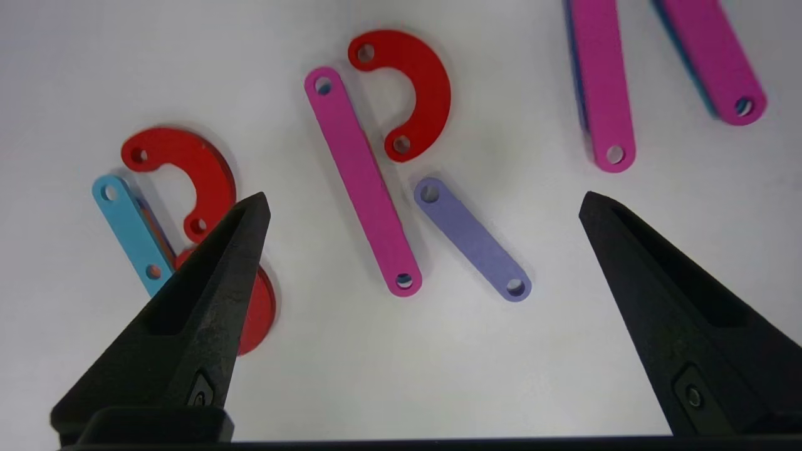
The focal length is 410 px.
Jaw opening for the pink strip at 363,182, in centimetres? Around 2.0 cm.
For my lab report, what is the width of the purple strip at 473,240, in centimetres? Around 1.9 cm.
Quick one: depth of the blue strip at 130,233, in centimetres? Around 22.9 cm.
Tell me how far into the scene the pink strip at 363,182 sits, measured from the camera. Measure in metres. Around 0.216 m.
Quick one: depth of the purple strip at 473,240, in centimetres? Around 22.3 cm.
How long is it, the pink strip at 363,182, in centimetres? Around 13.0 cm.
